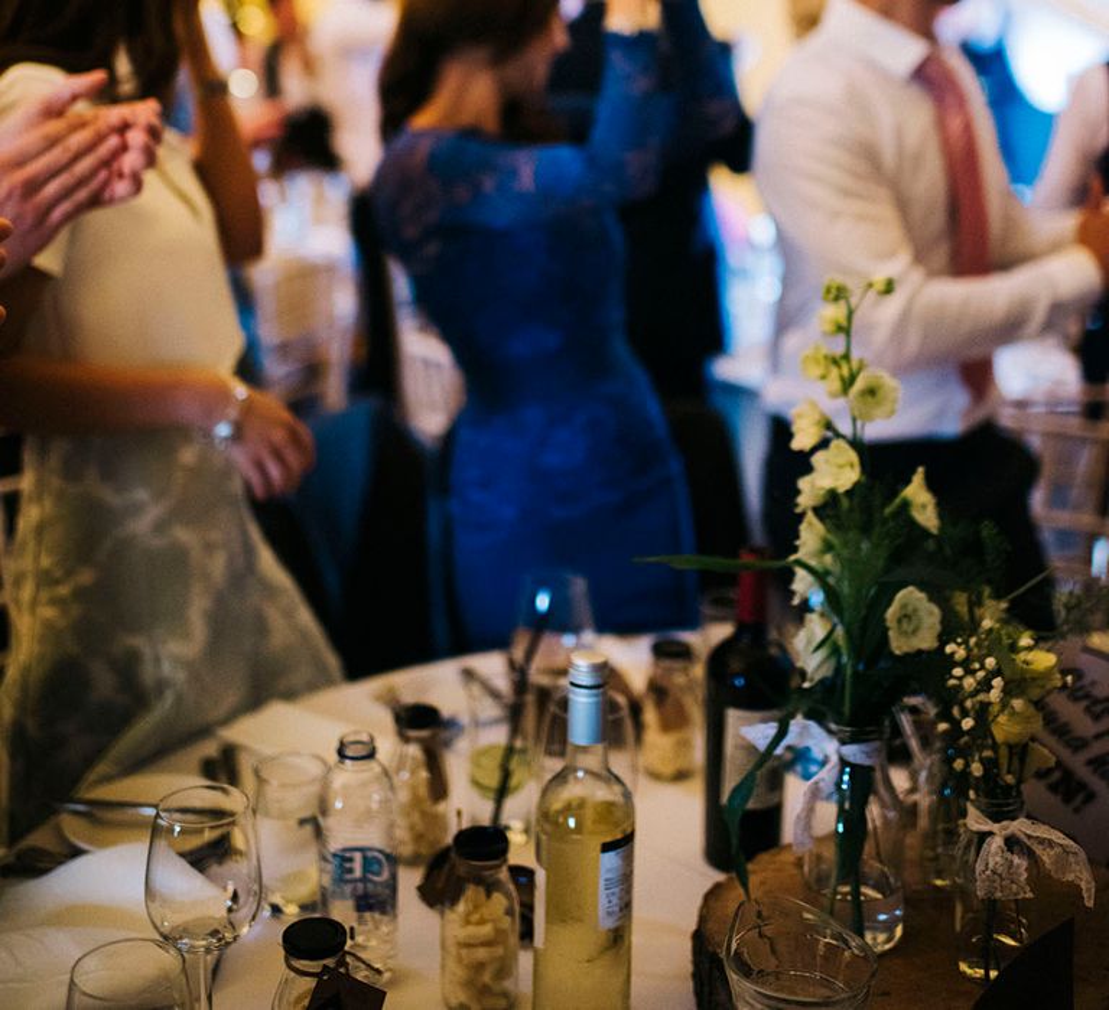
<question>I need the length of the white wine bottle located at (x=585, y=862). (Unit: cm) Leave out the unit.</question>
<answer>29</answer>
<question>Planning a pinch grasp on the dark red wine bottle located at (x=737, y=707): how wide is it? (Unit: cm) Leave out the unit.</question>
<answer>7</answer>
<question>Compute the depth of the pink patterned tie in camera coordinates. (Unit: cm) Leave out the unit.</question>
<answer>253</answer>
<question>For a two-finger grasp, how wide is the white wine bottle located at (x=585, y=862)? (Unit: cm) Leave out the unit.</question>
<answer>8</answer>
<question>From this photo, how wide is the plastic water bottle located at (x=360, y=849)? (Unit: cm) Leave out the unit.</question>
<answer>7</answer>
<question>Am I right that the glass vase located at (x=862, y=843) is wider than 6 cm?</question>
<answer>yes</answer>
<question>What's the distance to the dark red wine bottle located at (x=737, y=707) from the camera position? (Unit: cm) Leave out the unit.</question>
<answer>183</answer>
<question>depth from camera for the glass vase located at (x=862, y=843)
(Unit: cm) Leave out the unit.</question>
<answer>163</answer>
